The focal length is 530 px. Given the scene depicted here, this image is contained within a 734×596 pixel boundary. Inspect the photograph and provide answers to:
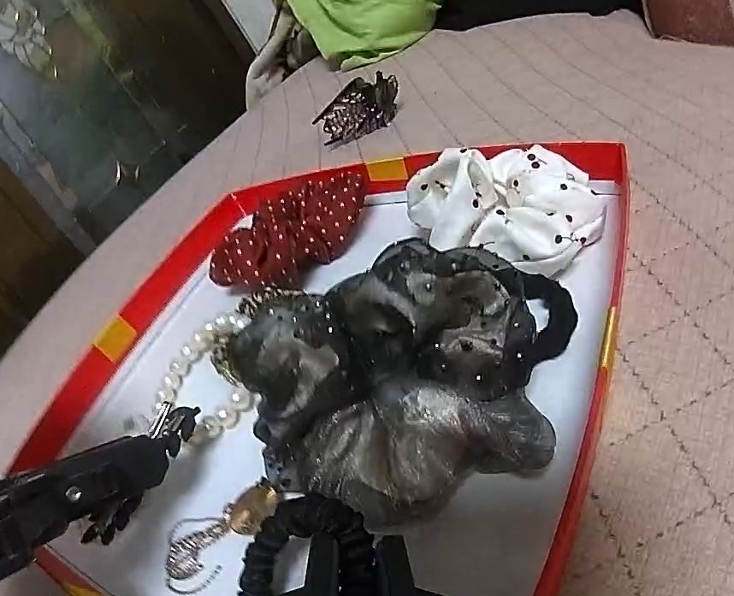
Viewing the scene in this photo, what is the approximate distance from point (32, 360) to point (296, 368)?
38.9cm

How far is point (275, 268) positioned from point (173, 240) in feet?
0.791

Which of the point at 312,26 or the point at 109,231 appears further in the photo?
the point at 109,231

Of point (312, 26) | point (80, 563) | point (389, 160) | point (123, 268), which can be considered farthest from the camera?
point (312, 26)

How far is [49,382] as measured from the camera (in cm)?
35.1

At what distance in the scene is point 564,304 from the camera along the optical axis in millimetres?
179

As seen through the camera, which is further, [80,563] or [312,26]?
[312,26]

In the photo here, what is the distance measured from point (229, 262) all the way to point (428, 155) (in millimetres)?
120

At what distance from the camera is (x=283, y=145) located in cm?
51.1

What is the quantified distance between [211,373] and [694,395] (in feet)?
0.667

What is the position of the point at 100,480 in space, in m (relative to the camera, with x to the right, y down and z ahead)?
(-0.084, 0.054, 0.143)

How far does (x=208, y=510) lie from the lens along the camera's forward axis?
0.175 meters

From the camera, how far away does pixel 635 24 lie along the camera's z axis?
1.559 ft

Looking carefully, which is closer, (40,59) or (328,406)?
(328,406)

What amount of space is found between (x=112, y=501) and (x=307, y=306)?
0.090 meters

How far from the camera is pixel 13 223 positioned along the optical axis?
77.5 centimetres

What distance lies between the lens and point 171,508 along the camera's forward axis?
0.184 meters

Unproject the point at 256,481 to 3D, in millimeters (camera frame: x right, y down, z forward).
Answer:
(-40, 65, 176)

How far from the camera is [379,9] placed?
0.564m

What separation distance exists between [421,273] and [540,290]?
0.062 meters

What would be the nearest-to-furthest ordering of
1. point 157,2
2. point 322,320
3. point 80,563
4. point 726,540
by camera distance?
point 726,540
point 322,320
point 80,563
point 157,2

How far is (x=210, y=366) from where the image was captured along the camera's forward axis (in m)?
0.245

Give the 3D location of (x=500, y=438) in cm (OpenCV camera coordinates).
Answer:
(3.6, 3.6, 13.3)
